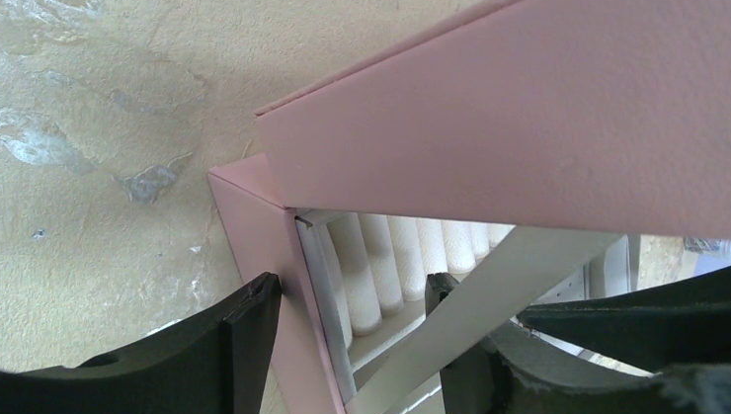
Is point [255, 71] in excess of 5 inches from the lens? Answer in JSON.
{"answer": true}
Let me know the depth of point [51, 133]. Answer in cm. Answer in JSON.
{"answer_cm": 15.1}
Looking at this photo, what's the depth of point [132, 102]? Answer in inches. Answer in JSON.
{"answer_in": 6.4}
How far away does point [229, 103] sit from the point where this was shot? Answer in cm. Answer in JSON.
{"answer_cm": 18.4}
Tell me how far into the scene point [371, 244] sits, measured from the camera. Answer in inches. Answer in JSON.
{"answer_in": 6.2}
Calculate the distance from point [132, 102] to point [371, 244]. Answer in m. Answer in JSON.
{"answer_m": 0.106}
